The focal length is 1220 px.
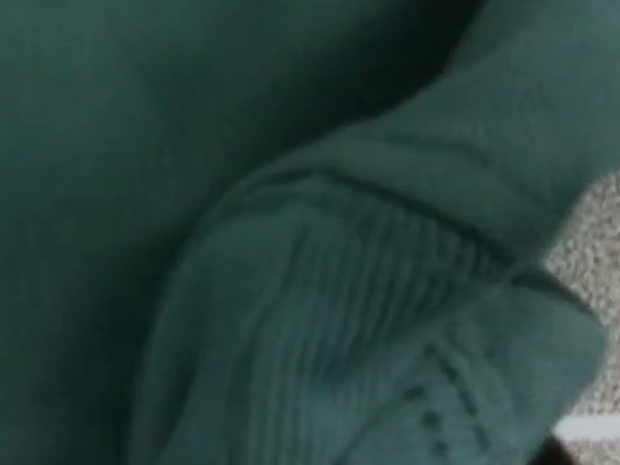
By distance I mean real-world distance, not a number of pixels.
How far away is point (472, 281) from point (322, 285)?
1.4 centimetres

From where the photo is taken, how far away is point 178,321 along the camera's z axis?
113 millimetres

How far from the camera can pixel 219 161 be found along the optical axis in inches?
4.55

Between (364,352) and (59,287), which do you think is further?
(59,287)

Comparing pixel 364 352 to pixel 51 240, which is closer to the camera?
pixel 364 352

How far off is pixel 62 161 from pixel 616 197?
0.177ft

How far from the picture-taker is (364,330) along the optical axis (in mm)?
97

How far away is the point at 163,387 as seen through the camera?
11.5cm

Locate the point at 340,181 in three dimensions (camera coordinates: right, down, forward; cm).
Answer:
(0.3, -0.4, 10.5)

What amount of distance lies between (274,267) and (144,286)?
21 mm

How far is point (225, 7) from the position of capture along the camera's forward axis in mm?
113

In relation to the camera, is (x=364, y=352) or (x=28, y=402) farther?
(x=28, y=402)

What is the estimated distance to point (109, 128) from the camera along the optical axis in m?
0.116

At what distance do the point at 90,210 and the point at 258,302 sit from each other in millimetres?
26

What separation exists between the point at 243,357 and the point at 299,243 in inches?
0.45

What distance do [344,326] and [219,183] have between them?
0.025 meters

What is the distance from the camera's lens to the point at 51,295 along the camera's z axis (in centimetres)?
12.1

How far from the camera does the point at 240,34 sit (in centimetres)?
11.3

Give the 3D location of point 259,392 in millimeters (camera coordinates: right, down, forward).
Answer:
(-4, 12, 94)

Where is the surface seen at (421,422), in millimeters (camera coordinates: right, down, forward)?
(8, 14, 92)

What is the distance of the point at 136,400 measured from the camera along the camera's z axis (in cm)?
12.0
